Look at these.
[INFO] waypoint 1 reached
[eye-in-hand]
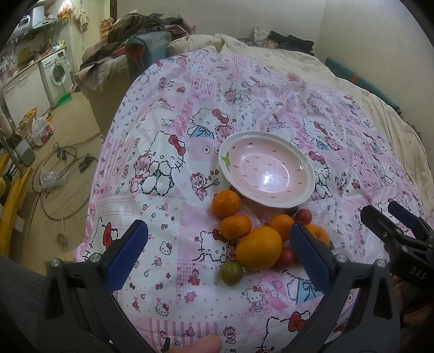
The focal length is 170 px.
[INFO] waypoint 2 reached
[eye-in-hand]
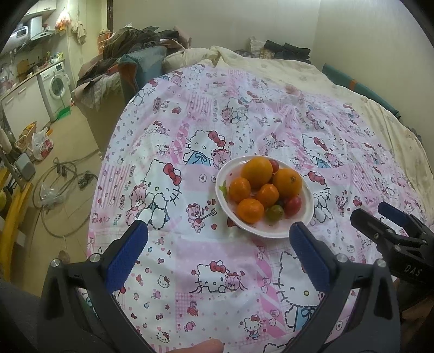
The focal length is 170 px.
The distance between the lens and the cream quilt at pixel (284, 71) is 102.2 cm.
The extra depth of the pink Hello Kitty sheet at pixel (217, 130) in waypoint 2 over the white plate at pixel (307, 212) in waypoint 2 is 15.8 cm.
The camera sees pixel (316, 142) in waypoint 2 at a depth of 43.8 cm.
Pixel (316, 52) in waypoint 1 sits 109.5 cm from the camera.
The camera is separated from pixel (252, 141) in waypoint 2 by 42.0 cm.
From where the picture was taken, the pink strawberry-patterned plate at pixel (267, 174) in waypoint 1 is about 32.4 cm away.
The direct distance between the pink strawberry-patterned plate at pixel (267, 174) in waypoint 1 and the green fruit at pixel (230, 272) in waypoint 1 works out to 20.6 cm.
